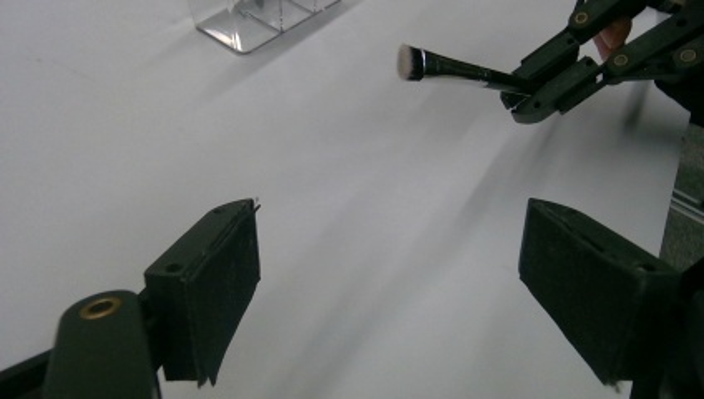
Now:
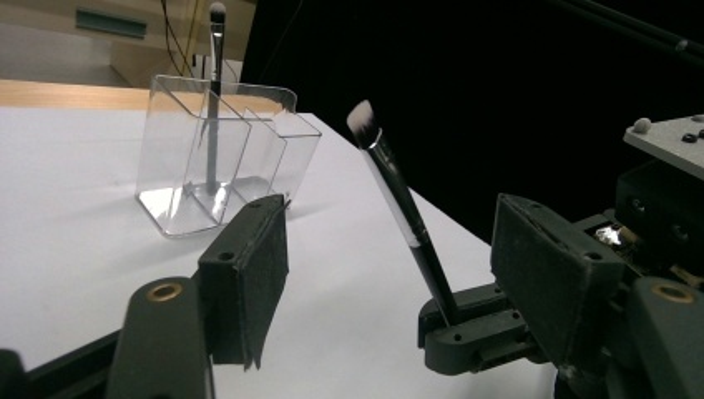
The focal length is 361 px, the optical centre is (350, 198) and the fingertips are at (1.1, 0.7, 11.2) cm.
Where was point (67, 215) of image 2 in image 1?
[152, 59]
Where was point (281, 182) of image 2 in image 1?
out of view
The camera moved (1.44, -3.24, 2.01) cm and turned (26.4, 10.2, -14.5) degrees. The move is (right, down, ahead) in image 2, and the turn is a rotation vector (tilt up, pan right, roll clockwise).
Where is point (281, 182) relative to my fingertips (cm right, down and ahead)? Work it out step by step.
Match in image 1: out of view, so can't triangulate
Depth ≈ 32.0 cm
Right of the camera = (x - centre x) * depth / focal length = (281 - 350) * 32.0 / 361 = -6.1 cm
Down from the camera = (y - centre y) * depth / focal length = (182 - 198) * 32.0 / 361 = -1.4 cm
Offset = (right, down, depth) - fingertips = (-6.1, -1.4, 32.0) - (1.1, 0.7, 11.2) = (-7.2, -2.1, 20.8) cm
Between the fingers? no
